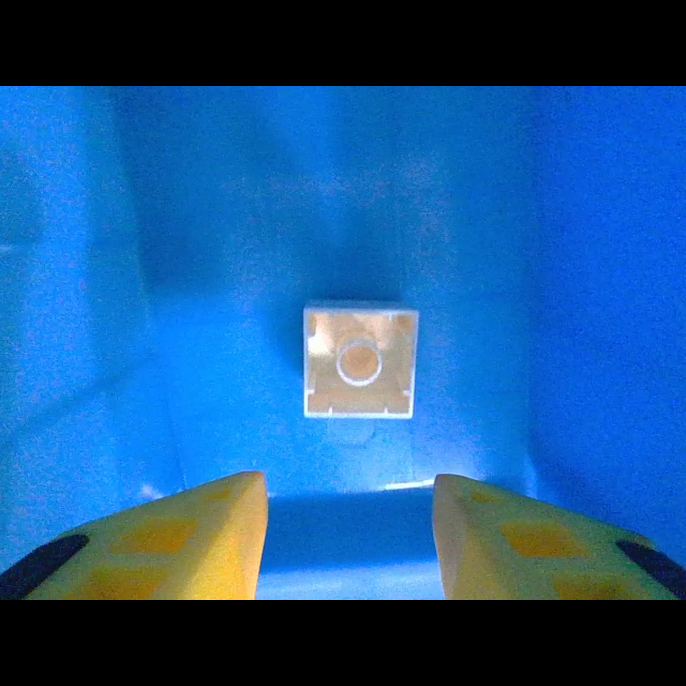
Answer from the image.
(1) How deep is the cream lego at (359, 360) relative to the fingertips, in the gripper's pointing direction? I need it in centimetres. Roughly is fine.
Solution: 4 cm.
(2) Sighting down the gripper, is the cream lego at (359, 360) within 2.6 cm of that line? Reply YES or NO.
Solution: YES.
